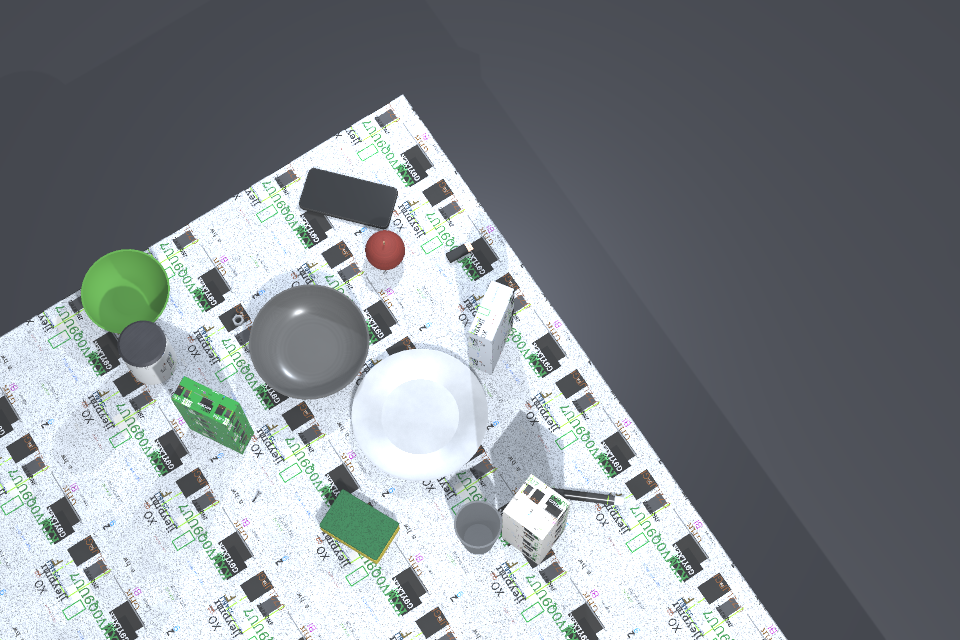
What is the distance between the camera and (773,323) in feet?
11.65

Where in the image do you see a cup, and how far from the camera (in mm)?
[478,526], 2819 mm

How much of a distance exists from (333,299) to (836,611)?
1157 millimetres

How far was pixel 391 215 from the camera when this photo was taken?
2968 mm

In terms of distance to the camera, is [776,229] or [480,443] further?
[776,229]

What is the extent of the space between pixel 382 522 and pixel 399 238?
1.486ft

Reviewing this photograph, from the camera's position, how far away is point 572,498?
9.265 ft

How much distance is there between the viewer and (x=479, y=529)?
9.245 feet

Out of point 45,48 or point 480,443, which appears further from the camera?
point 45,48

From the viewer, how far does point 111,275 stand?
293.4 centimetres

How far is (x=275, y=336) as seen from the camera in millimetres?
2905

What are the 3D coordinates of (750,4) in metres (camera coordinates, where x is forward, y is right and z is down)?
(3.754, 0.550, -0.641)

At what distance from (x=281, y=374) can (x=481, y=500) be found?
0.37 metres

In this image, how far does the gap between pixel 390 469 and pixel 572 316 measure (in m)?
0.83

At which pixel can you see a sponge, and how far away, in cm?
[359, 526], 278.7 cm

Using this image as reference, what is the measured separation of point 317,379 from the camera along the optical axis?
288.9 centimetres

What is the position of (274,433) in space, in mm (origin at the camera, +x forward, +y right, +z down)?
(2868, -319, 176)

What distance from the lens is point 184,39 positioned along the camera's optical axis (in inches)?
147.11

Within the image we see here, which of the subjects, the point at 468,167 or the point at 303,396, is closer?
the point at 303,396
